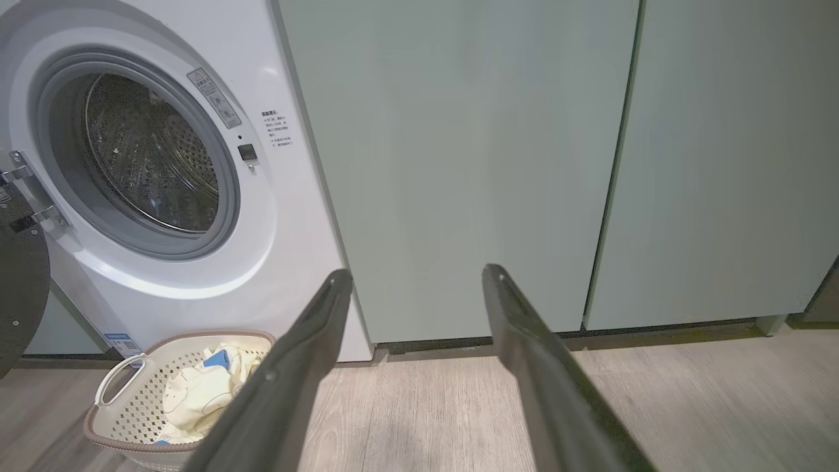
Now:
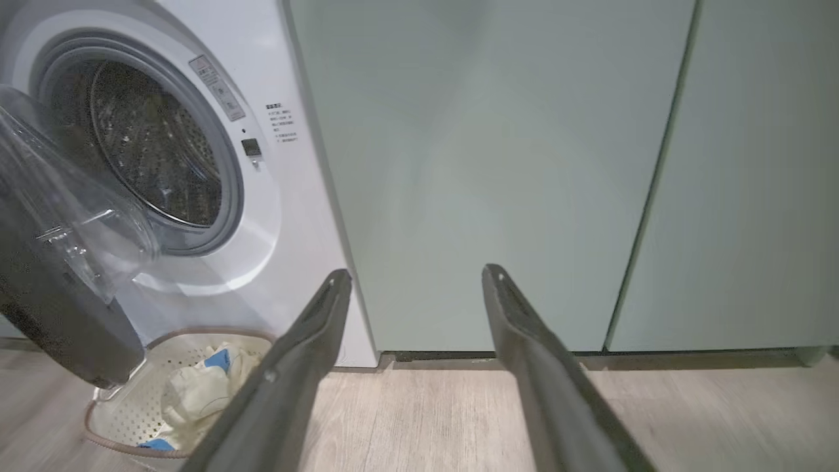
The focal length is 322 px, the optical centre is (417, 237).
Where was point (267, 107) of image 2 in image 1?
[263, 114]
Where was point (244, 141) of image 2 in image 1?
[240, 147]
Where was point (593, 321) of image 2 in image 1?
[570, 303]
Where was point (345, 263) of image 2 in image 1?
[341, 262]
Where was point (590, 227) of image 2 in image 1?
[562, 215]
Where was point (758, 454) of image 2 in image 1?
[727, 416]
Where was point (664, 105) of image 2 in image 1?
[619, 102]
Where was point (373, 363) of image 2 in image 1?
[368, 356]
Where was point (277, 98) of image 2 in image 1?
[272, 105]
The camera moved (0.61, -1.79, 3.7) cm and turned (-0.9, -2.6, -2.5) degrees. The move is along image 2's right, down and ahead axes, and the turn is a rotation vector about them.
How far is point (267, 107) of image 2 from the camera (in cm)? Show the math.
Same point in image 1: (263, 114)
Lens distortion: small
Without the rotation = (263, 114) rotated by (0.9, 2.6, 2.5) degrees = (285, 104)
Parallax in x = 285 - 267 = 18 px
Pixels from centre = 285 - 417 = -132 px
Depth = (focal length * move right - pixels from centre * move ahead) / parallax = (322 * 0.61 - (-132) * 3.7) / 18 = (196.42 - (-488.4)) / 18 = 684.82 / 18 = 38.0 cm
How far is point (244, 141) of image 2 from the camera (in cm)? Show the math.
Same point in image 1: (240, 147)
Lens distortion: small
Without the rotation = (240, 147) rotated by (0.9, 2.6, 2.5) degrees = (262, 136)
Parallax in x = 262 - 244 = 18 px
Pixels from centre = 262 - 417 = -155 px
Depth = (focal length * move right - pixels from centre * move ahead) / parallax = (322 * 0.61 - (-155) * 3.7) / 18 = (196.42 - (-573.5)) / 18 = 769.92 / 18 = 42.8 cm
